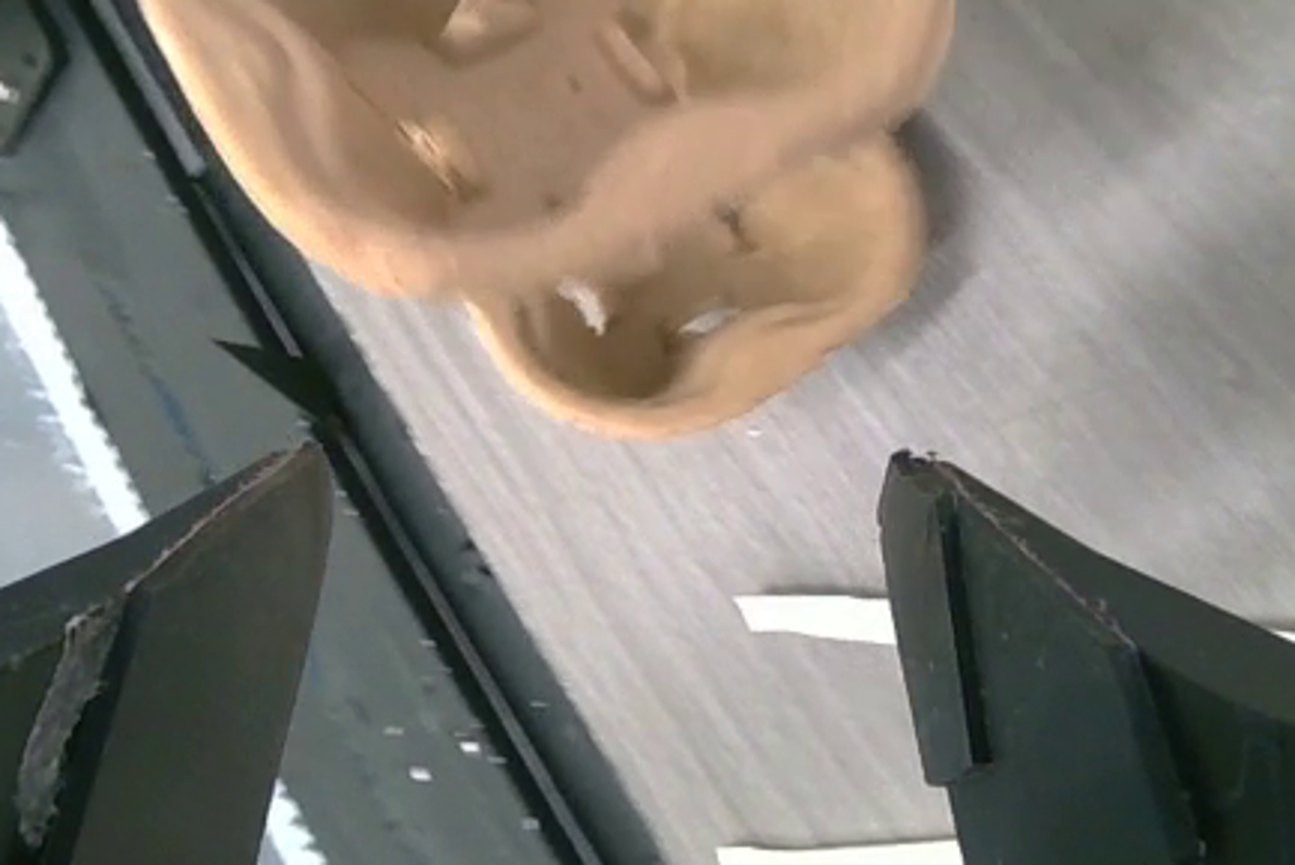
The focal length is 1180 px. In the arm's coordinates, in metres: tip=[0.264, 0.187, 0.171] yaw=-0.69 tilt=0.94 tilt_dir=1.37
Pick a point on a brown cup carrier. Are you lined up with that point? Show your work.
Brown cup carrier: at (545, 10)
Spot straight below the gripper: (971, 379)
Offset right in the picture ≈ -0.046 m
Offset up in the picture ≈ 0.073 m
Picture right, in the arm's axes = (cos(yaw), sin(yaw)) = (cos(-0.69), sin(-0.69)) = (0.771, -0.637)
Picture up, in the arm's axes = (-sin(yaw), cos(yaw)) = (0.637, 0.771)
Move = offset right * picture right + offset up * picture up = -0.046 * (0.771, -0.637) + 0.073 * (0.637, 0.771) = (0.011, 0.086) m
New position = tip + move = (0.264, 0.187) + (0.011, 0.086) = (0.275, 0.273) m
Length of the move = sqrt(0.011^2 + 0.086^2) = 0.087 m
Lined up (within 0.02 m)? 0.087 >= 0.02, so no
